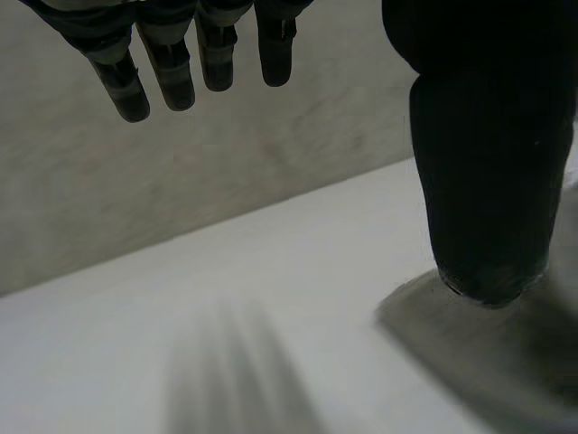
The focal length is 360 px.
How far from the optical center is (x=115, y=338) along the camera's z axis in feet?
1.233

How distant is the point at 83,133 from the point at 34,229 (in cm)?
18.8

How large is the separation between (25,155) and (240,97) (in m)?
0.379

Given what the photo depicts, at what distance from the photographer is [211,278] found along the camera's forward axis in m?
0.463

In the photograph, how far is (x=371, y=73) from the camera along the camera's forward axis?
750 millimetres

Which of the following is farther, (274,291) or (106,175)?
(106,175)

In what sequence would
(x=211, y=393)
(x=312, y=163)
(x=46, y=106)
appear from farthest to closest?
(x=312, y=163)
(x=46, y=106)
(x=211, y=393)

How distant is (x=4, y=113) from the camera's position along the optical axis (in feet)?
1.841

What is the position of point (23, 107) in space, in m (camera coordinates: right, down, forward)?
(-0.431, -0.182, 0.567)

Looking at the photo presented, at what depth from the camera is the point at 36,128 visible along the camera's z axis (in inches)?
22.79

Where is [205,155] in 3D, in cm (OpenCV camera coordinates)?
(-16.1, -12.2, 67.7)

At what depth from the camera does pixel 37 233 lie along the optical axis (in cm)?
61.3

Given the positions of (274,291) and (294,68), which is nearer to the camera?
(274,291)

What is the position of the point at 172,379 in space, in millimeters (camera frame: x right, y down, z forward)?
(-96, 130, 289)

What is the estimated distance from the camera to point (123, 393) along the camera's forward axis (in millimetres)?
287

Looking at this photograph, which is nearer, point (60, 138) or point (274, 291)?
point (274, 291)

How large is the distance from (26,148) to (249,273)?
0.448m

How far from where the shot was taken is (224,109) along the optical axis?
2.196ft

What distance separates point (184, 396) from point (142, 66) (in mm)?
551

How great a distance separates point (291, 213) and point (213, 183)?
0.556 ft

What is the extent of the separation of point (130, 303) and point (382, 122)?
2.027 ft

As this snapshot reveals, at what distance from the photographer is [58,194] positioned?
24.05 inches

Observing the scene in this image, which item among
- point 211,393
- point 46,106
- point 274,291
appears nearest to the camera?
point 211,393
